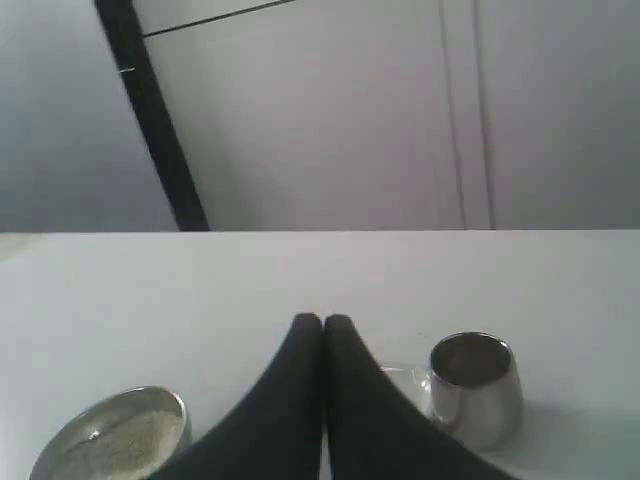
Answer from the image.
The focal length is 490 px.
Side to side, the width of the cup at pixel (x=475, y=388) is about 7 cm.
